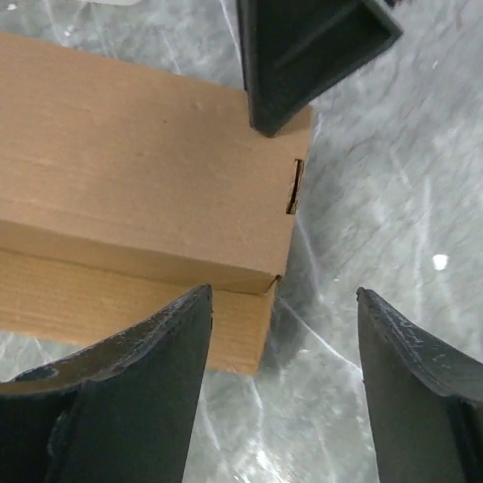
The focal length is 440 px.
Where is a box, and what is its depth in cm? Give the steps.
Location: (88, 190)
Edge pixels: (50, 338), (117, 61)
Size in the image = √((117 - 50)² + (338 - 61)²) = 285 px
Physical size ≈ 13.9 cm
Depth = focal length · physical size / size in the image = 440 · 13.9 / 285 = 21.5 cm
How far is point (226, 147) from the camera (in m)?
0.212
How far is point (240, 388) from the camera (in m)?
0.238
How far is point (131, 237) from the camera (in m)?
0.194
